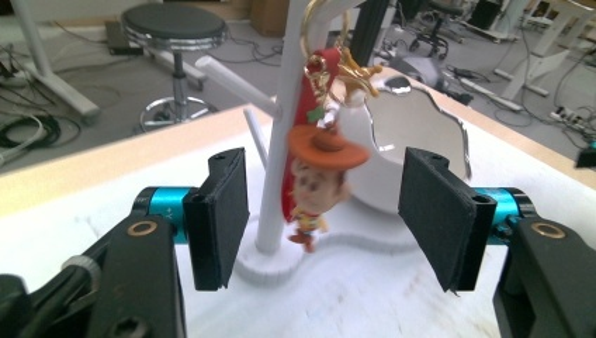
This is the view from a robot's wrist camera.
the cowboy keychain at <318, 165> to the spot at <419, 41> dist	333.0 centimetres
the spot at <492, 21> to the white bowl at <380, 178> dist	438.5 centimetres
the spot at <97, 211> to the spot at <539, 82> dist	354.2 centimetres
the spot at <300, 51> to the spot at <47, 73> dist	165.9 centimetres
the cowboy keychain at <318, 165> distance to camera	13.8 centimetres
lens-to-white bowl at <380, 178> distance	24.5 centimetres
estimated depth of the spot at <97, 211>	25.0 centimetres
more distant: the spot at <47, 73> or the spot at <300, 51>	the spot at <47, 73>
